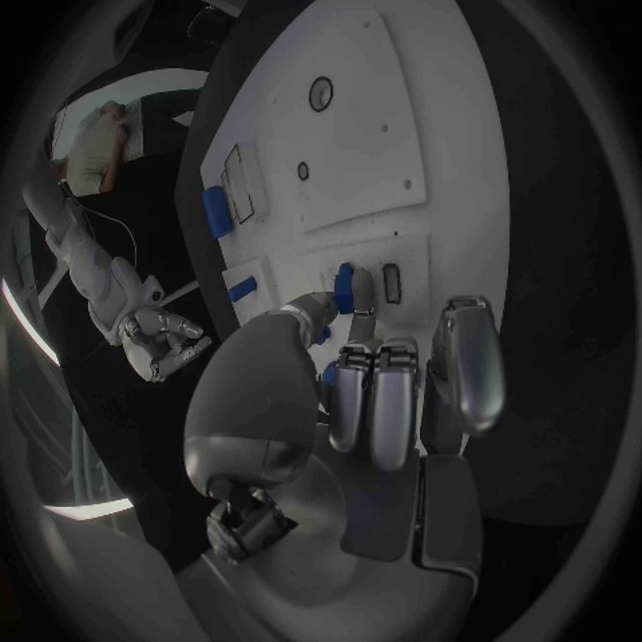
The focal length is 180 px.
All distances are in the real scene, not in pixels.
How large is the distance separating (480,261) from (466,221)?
0.84 inches

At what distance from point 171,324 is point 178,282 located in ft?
3.61

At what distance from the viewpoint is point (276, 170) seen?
154mm

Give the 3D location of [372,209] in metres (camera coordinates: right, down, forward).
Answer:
(0.032, -0.059, 0.109)

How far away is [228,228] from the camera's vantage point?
0.23m

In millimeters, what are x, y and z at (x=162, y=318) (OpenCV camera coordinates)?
(-275, -4, 237)

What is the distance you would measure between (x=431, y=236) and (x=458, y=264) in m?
0.02

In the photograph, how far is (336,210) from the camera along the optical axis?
0.13 meters

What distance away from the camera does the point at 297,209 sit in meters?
0.15

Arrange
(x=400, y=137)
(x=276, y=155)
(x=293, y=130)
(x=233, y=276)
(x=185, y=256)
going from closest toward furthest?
(x=400, y=137) → (x=293, y=130) → (x=276, y=155) → (x=233, y=276) → (x=185, y=256)

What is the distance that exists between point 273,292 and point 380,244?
15.2cm

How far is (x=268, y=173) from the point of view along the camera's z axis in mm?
161

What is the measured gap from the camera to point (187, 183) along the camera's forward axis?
0.33 m

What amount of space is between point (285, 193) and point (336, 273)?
8.4 cm

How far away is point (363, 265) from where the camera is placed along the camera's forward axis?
0.429ft

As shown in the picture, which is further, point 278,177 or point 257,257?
point 257,257

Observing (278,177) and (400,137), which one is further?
(278,177)

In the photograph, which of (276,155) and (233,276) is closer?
(276,155)

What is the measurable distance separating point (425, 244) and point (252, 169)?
177 mm

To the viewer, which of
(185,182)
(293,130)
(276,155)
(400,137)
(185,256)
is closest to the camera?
(400,137)

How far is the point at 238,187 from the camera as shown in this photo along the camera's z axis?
173 millimetres

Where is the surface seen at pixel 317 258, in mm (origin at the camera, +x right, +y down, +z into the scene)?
(-5, -44, 156)

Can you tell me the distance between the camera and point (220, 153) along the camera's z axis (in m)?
0.20
